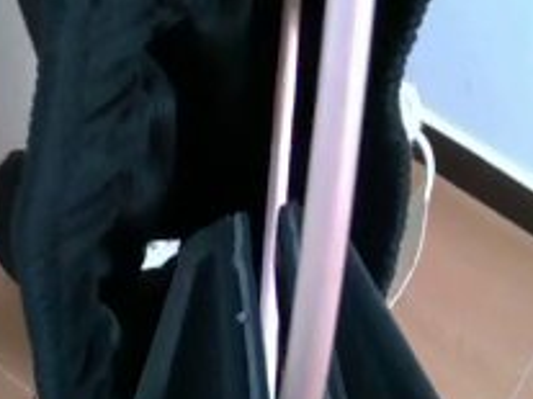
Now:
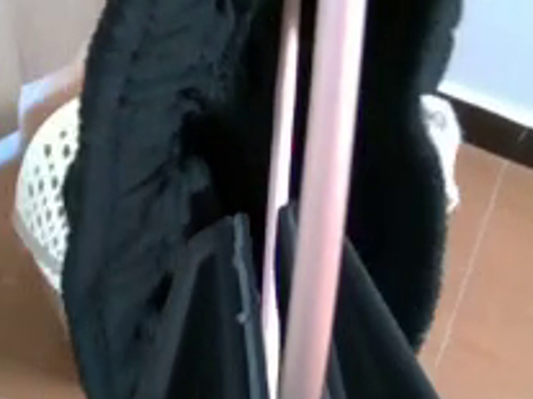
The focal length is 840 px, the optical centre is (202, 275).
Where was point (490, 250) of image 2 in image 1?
out of view
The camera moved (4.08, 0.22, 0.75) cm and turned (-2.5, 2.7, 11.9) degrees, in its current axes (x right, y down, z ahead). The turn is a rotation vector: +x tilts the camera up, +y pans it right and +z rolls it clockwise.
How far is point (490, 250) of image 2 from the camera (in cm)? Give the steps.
In image 1: out of view, so can't triangulate
Estimated depth: about 137.0 cm
